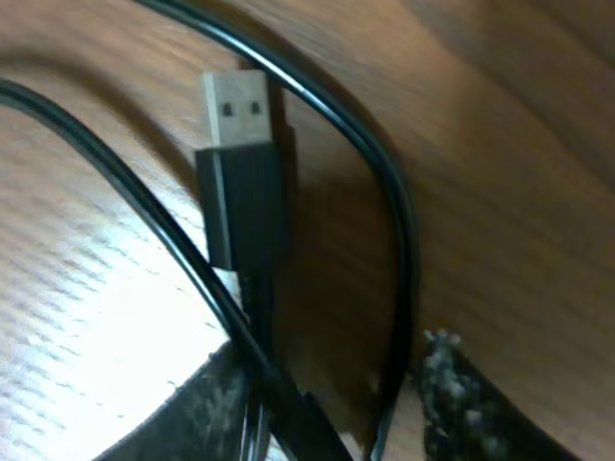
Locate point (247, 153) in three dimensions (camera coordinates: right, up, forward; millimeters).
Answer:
(-10, 14, 82)

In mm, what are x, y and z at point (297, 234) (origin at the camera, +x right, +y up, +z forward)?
(-2, -1, 94)

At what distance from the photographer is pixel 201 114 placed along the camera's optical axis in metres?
0.09

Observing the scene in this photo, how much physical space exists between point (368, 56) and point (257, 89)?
0.02 m

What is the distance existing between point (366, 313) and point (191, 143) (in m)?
0.05

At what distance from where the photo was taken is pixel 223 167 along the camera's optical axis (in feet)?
0.26

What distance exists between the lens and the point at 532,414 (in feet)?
0.33

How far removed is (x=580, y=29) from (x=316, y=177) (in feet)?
0.19

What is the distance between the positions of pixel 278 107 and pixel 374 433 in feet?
0.24

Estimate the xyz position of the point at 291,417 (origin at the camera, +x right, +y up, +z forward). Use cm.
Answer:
(-0.3, -3.5, 8.8)

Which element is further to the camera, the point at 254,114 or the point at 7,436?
the point at 7,436

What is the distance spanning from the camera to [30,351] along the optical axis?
103 millimetres

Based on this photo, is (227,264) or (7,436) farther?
(7,436)

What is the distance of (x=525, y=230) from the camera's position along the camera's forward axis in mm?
92

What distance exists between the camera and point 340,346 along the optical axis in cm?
9.9

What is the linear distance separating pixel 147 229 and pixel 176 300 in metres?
0.02

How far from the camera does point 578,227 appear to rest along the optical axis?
0.299 ft

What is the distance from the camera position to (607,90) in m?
0.09

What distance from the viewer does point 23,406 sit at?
0.10 m
